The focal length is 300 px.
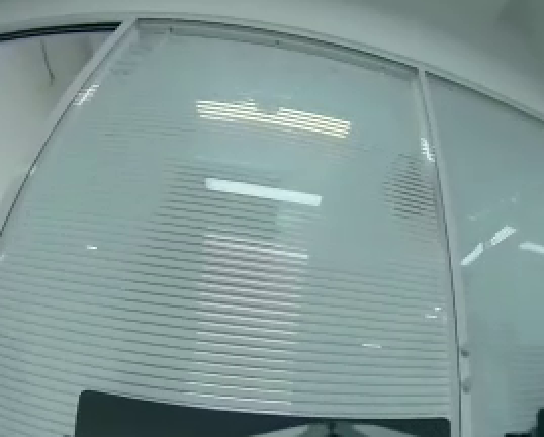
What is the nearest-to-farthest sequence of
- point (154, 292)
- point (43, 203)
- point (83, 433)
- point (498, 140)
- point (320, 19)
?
point (83, 433) → point (154, 292) → point (43, 203) → point (498, 140) → point (320, 19)

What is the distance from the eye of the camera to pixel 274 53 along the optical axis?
3.913ft

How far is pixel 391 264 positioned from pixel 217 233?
1.488 feet

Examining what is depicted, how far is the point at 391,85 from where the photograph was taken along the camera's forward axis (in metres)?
1.176

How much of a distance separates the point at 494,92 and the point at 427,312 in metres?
1.232

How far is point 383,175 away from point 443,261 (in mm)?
325

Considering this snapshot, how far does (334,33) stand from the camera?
1250 mm

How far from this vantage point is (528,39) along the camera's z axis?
1.764 m

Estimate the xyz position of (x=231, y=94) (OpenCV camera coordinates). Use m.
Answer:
(-0.141, -0.421, 1.034)

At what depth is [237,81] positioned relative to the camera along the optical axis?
1.071m

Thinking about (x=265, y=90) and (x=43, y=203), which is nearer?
(x=43, y=203)

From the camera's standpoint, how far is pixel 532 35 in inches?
67.70

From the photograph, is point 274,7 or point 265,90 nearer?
point 265,90

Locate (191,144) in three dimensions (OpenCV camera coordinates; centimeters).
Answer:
(-23.6, -21.7, 90.2)

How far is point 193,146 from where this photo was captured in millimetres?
897

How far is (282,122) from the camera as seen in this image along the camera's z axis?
0.981 meters

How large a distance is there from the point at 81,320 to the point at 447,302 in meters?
0.901

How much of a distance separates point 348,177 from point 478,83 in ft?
3.201

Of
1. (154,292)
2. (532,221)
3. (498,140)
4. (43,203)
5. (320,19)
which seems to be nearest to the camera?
(154,292)

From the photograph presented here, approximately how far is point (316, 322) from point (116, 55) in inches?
47.29

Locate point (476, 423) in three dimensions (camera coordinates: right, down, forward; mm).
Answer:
(483, 482, 516)

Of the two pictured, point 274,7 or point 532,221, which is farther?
point 274,7

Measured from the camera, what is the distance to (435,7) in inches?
65.16
